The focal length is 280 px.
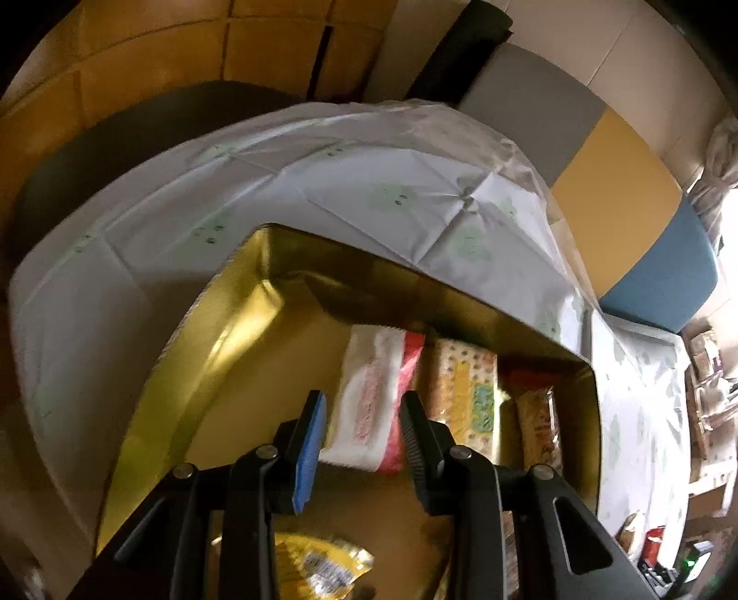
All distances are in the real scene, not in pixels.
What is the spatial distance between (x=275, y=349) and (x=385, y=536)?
13.4 centimetres

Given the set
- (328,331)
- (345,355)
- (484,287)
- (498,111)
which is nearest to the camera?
(345,355)

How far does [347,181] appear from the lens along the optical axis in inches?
10.45

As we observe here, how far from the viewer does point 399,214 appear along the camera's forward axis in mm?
268

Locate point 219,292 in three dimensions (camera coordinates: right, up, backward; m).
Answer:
(-0.076, 0.016, -0.139)

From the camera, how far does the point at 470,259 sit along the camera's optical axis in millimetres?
266

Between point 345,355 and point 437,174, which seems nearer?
point 345,355

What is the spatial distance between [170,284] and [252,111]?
0.36 m

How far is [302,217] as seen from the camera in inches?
9.15

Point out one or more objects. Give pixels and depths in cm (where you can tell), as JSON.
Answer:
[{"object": "cracker packet", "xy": [464, 393], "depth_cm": 16.1}, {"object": "yellow packet", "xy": [318, 568]}, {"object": "gold tin", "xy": [194, 369], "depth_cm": 13.6}, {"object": "brown packet", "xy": [538, 425], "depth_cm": 16.6}]

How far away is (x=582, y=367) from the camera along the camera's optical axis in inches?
6.89

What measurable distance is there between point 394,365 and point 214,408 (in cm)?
10.8

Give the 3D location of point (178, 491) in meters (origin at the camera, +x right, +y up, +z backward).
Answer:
(-0.046, -0.042, -0.050)

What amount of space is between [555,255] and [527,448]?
412 millimetres

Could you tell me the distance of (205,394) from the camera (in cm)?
14.5

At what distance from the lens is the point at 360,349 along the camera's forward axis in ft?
0.55

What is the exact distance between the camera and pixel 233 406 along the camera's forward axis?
0.15 metres

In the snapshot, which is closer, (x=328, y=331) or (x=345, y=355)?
(x=345, y=355)
